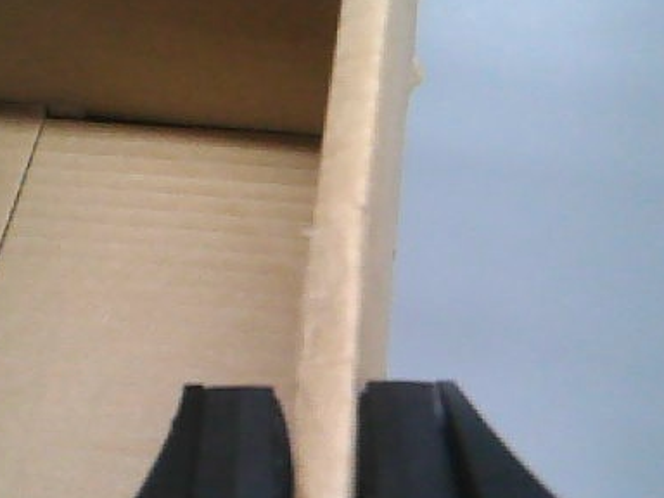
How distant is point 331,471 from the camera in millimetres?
95

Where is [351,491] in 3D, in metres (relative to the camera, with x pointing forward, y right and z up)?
(0.094, 0.002, -0.026)

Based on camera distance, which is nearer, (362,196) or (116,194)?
(362,196)

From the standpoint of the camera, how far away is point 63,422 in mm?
294

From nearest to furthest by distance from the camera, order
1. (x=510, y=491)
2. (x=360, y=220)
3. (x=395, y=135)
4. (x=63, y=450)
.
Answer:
(x=510, y=491) → (x=360, y=220) → (x=395, y=135) → (x=63, y=450)

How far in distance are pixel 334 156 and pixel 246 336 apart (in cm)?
20.5

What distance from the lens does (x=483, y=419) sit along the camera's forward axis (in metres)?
0.10

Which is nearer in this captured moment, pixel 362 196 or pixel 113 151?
pixel 362 196

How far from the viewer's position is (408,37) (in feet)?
0.53

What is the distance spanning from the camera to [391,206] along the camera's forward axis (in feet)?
0.48

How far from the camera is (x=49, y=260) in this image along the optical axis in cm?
32.4

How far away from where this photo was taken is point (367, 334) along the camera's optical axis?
116 mm

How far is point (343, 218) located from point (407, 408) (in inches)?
0.97

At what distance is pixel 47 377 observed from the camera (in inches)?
11.78

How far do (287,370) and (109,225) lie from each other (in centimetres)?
9.0

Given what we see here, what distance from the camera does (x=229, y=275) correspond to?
1.061ft

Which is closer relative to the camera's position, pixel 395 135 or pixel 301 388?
pixel 301 388

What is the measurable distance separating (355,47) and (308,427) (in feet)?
0.17

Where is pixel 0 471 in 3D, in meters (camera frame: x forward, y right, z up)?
(0.290, -0.111, -0.075)

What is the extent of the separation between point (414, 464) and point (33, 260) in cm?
26.2

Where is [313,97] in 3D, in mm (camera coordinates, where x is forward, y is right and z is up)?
(315, -7, 56)

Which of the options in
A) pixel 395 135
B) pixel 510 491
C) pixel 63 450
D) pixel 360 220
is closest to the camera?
pixel 510 491
